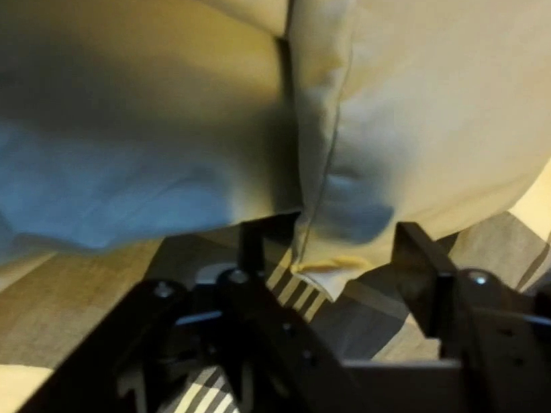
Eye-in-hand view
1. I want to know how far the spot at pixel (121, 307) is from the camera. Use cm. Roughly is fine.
About 11 cm from the camera.
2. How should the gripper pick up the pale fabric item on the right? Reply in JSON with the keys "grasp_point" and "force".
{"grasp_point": "the corner that points toward the gripper", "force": "gentle but firm enough that the cloth does not slip"}
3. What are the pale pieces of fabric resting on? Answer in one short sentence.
They are resting on a cloth with a pattern of stripes and blocks in dark and light colours.
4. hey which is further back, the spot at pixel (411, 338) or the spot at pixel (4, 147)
The spot at pixel (411, 338) is deeper.
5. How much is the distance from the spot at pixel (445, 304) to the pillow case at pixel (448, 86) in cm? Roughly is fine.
approx 7 cm
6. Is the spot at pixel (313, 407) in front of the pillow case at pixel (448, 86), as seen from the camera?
Yes
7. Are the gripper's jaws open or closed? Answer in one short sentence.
The gripper's jaws are open.
